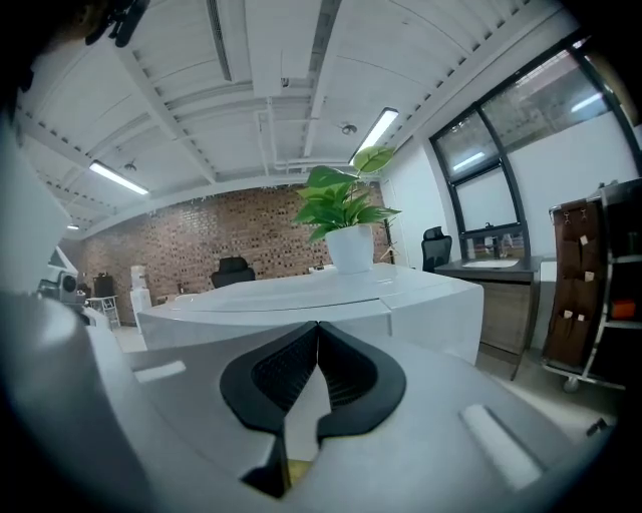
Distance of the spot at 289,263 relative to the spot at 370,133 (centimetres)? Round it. Straight line: 236cm.
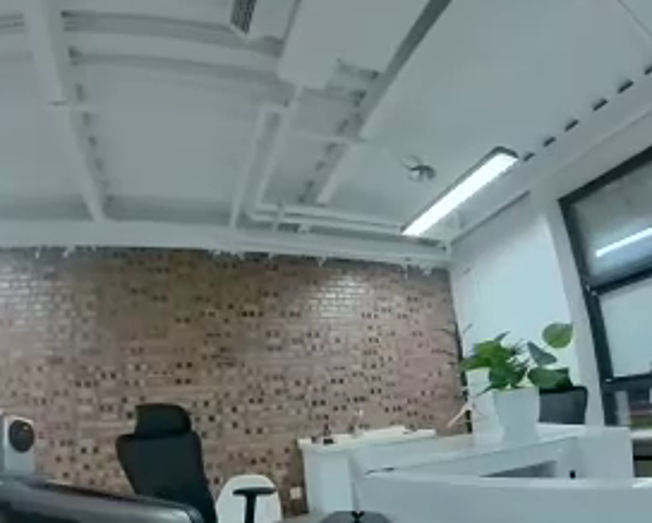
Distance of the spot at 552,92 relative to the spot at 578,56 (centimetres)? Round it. Straight line: 33cm.
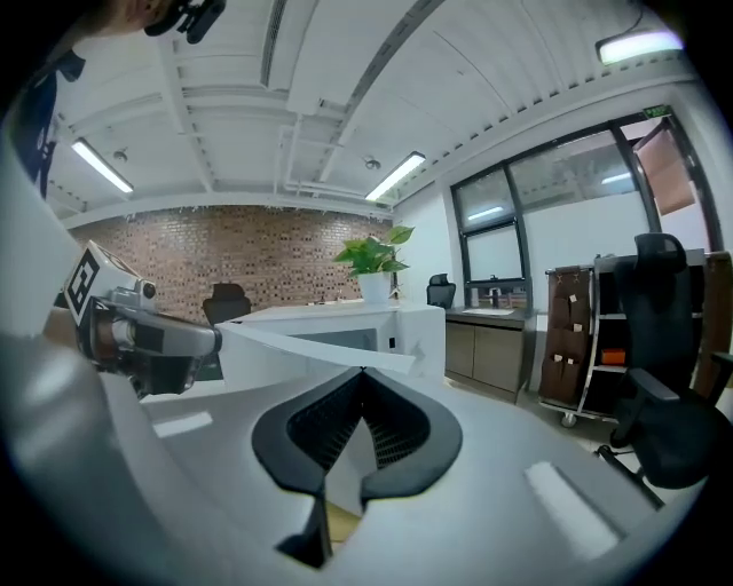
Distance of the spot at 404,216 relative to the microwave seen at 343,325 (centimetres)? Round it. Straight line: 335cm.
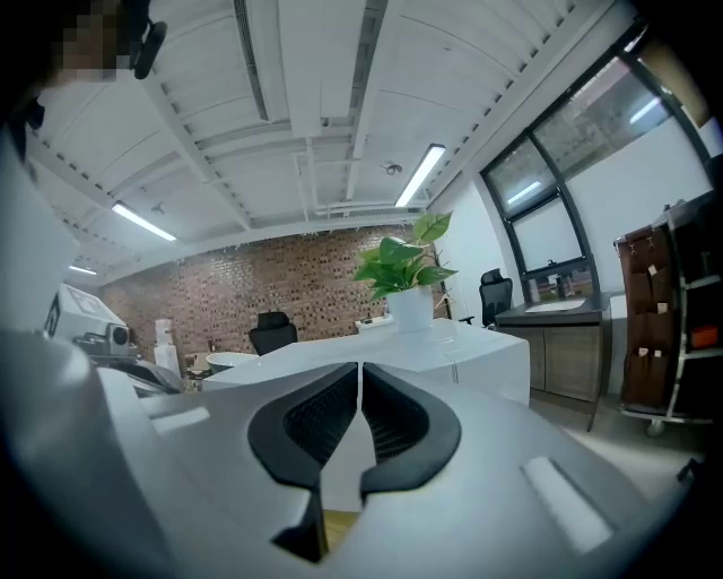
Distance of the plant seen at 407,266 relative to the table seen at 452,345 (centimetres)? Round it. Straight line: 18cm.
